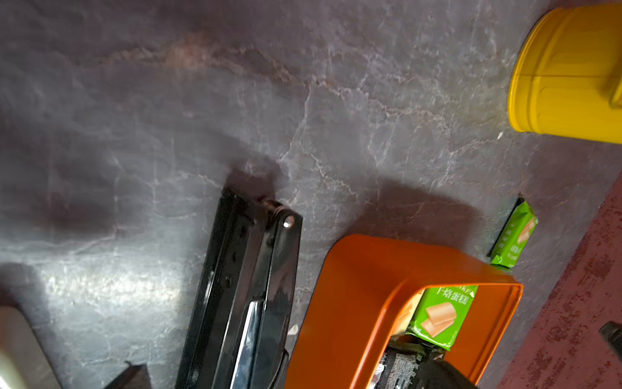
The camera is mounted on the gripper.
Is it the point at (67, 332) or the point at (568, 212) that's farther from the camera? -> The point at (568, 212)
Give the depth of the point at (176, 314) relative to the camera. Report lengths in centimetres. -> 14.3 centimeters
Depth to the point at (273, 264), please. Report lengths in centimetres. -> 13.7 centimeters
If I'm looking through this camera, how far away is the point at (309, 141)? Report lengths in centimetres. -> 16.1 centimeters
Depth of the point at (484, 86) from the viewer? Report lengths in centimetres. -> 24.0 centimeters
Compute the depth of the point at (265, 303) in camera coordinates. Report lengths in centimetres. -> 14.2 centimeters
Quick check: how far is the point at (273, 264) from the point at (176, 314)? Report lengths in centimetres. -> 5.9 centimeters
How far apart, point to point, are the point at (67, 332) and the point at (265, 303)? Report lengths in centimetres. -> 8.8 centimeters
